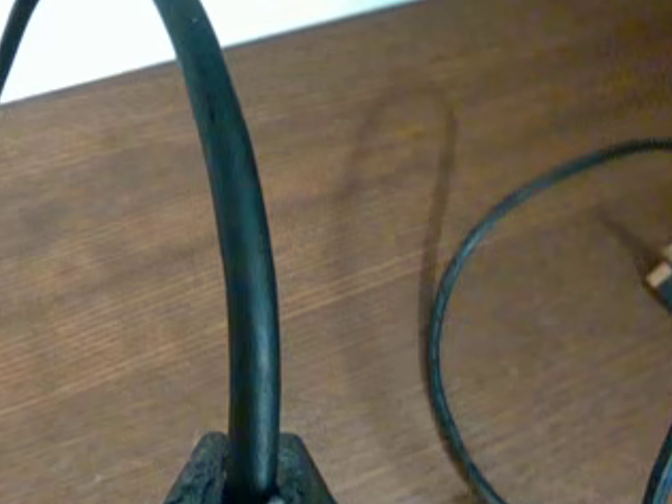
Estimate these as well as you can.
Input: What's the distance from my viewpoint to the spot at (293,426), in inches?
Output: 11.7 in
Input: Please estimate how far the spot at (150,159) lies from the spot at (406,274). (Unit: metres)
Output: 0.134 m
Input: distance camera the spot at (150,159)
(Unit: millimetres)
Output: 326 mm
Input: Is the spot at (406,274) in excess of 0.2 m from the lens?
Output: yes
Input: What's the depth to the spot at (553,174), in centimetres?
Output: 37.4 cm
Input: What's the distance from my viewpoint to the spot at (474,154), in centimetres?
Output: 36.8 cm
